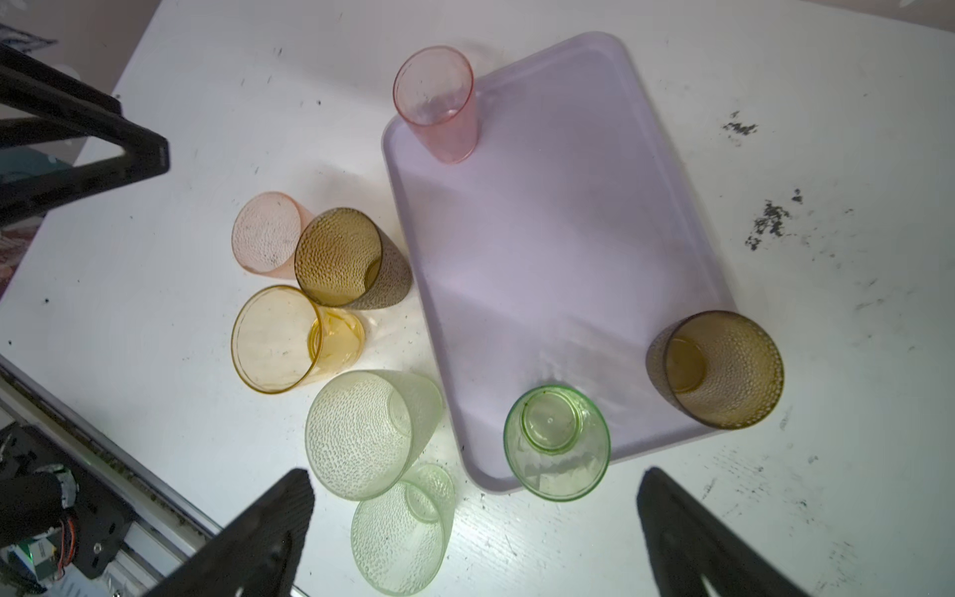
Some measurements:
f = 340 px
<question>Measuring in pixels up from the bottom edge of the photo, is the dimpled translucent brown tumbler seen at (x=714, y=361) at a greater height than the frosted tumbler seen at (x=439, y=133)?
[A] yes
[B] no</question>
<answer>B</answer>
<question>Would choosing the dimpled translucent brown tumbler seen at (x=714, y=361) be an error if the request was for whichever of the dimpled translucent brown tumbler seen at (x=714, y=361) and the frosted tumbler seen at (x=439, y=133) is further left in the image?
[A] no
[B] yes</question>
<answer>B</answer>
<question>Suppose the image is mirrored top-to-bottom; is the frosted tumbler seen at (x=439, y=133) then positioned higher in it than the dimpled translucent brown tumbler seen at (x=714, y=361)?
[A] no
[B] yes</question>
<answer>A</answer>
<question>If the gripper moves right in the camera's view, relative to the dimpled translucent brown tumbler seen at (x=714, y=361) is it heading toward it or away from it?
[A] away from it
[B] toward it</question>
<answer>B</answer>
